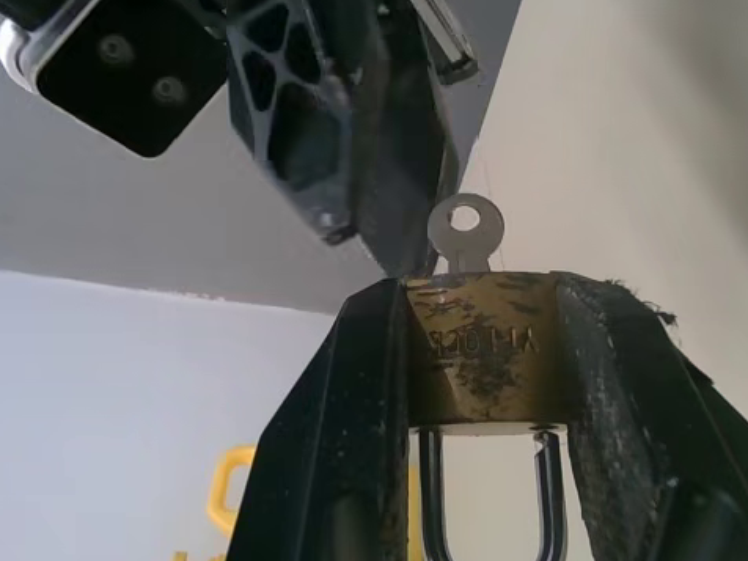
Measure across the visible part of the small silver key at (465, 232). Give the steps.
Physical span: about 1.3 cm
Edge pixels: (428, 232), (503, 232)
Span in pixels = 503 - 428 = 75 px
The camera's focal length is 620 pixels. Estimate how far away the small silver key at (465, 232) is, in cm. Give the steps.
Depth = focal length * physical span / span in pixels = 620 * 1.3 / 75 = 10.7 cm
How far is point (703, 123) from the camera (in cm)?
24.8
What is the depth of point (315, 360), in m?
0.080
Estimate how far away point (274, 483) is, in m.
0.061
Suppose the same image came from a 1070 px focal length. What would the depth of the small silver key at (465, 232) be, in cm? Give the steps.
Depth = focal length * physical span / span in pixels = 1070 * 1.3 / 75 = 18.5 cm
